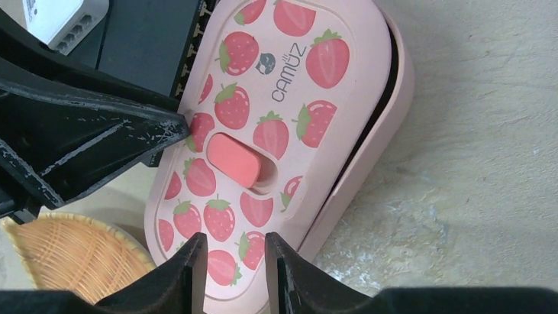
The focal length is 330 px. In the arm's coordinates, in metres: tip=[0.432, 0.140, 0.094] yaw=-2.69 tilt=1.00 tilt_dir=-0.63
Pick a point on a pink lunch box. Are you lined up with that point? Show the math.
Pink lunch box: at (300, 88)
Spot straight below the gripper: (311, 231)
Error right in the image ≈ 0.021 m (measured in the arm's xy plane; from this camera angle, the point appears left of the landing spot)
Error up in the image ≈ 0.072 m
Image right, in the arm's axes = (cos(yaw), sin(yaw)) = (cos(-2.69), sin(-2.69)) = (-0.900, -0.436)
Image up, in the arm's axes = (-sin(yaw), cos(yaw)) = (0.436, -0.900)
Move = error right * image right + error up * image up = 0.021 * (-0.900, -0.436) + 0.072 * (0.436, -0.900) = (0.012, -0.074) m
Target = tip + move = (0.432, 0.140) + (0.012, -0.074) = (0.444, 0.066) m
Distance to move = sqrt(0.012^2 + (-0.074)^2) = 0.075 m
Lined up (within 0.02 m)? 0.075 >= 0.02, so no
